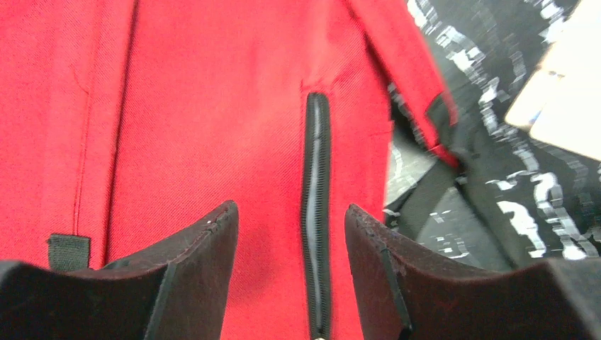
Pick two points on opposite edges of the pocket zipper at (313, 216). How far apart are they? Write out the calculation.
True size ≈ 1.8 cm
Opposite edges: (301, 216), (328, 216)
Size in the image = 328 - 301 = 27 px
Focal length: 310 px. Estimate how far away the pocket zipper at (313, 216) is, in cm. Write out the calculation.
Depth = focal length × true size / size in the image = 310 × 1.8 / 27 = 20.7 cm
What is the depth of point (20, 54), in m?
0.192
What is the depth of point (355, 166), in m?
0.203
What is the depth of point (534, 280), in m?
0.037
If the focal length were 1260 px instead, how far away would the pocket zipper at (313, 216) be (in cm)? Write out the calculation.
Depth = focal length × true size / size in the image = 1260 × 1.8 / 27 = 84.0 cm
